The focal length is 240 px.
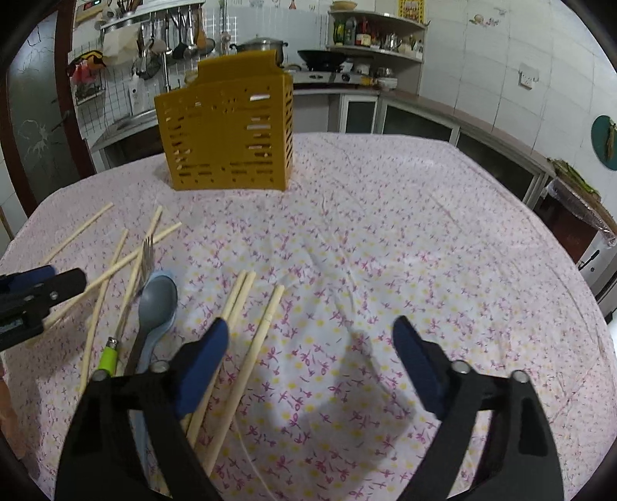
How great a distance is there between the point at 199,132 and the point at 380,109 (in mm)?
1374

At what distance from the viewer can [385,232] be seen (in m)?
0.211

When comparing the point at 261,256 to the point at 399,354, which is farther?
the point at 261,256

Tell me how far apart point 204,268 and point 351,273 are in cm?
11.5

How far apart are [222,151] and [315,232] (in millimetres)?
139

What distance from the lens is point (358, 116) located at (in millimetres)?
1211

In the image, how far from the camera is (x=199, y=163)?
0.794 feet

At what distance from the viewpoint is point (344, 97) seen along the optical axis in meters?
1.067

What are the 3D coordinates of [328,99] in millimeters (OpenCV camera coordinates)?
(107, -833, 1094)

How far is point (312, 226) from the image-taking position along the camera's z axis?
0.214 m

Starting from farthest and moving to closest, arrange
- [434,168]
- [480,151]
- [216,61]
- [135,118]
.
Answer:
1. [480,151]
2. [135,118]
3. [434,168]
4. [216,61]

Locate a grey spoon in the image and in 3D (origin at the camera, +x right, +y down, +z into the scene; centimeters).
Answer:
(155, 301), at (-10.9, 3.4, 14.2)

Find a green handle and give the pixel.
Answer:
(108, 360)

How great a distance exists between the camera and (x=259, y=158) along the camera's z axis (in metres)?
0.238

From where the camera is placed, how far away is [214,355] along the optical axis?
0.089 metres

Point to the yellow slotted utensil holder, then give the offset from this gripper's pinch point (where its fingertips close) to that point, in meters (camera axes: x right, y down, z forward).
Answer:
(228,130), offset (-0.086, -0.165, 0.086)

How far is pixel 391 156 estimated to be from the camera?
0.336 metres

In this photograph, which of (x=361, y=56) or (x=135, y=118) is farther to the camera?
(x=361, y=56)

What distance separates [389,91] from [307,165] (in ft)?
5.000

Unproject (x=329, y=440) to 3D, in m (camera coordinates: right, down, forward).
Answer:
(0.011, 0.098, 0.096)
